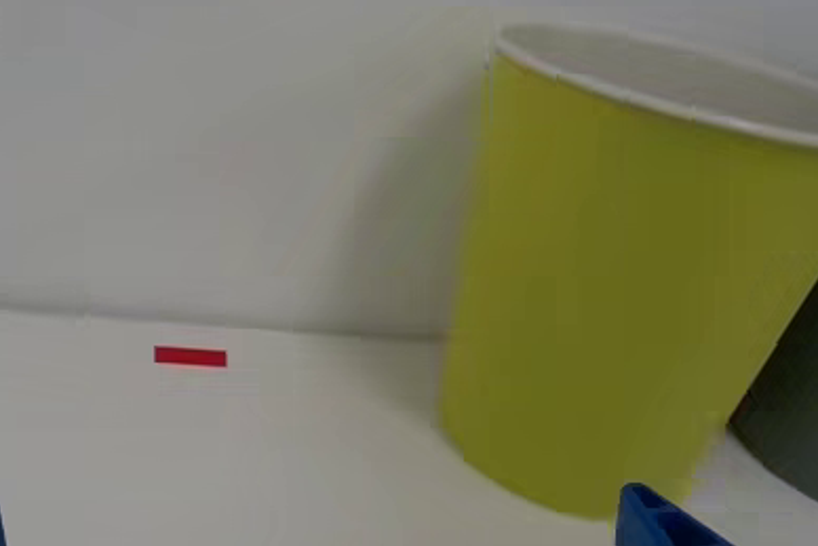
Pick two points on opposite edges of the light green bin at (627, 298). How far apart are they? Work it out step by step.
Real size ≈ 28.7 cm
Opposite edges: (606, 519), (671, 47)
Apparent size = √((671 - 606)² + (519 - 47)²) = 476 px
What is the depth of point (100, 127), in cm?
49.2
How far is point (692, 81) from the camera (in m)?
0.506
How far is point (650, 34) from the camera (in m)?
0.512
